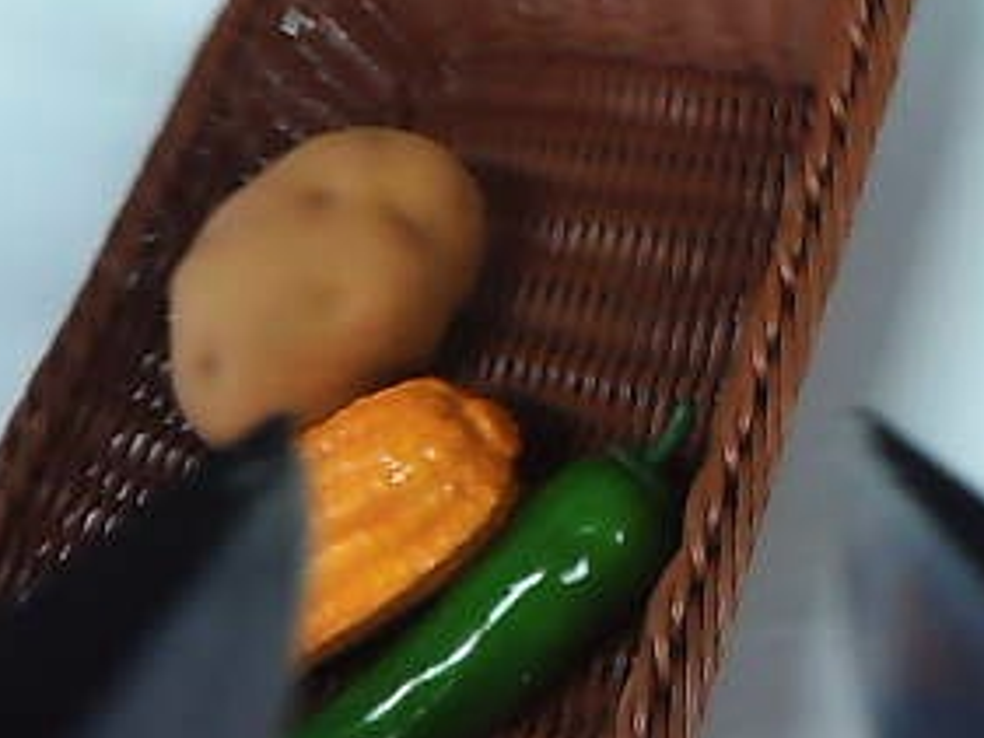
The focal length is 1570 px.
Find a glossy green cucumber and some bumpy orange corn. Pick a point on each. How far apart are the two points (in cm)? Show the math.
Glossy green cucumber: at (481, 638), depth ~ 33.6 cm
Bumpy orange corn: at (390, 508), depth ~ 34.3 cm
Gap across the image ~ 3.3 cm
Depth gap = 34.3 - 33.6 = 0.7 cm
Straight-line distance = sqrt(gap across the image**2 + depth gap**2) = sqrt(3.3**2 + 0.7**2) = 3.4 cm
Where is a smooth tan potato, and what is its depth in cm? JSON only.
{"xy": [327, 278], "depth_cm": 36.7}
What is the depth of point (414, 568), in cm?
34.2
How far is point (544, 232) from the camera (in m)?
0.420
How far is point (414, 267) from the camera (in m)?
0.371
